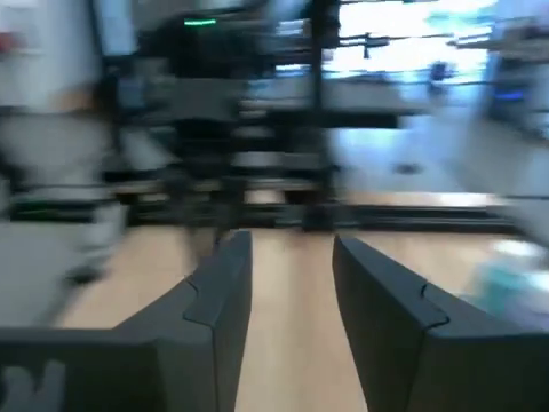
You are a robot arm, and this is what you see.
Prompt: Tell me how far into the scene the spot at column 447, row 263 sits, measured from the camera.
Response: 61.2cm, roughly.

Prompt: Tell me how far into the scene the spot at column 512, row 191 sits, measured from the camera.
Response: 295.7cm, roughly.

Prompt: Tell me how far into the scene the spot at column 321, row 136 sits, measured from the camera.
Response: 63.0cm, roughly.

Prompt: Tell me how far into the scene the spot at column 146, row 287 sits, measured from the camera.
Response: 54.9cm, roughly.

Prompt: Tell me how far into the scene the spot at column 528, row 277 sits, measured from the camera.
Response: 31.3cm, roughly.

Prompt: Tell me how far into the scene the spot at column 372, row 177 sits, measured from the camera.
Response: 320.5cm, roughly.

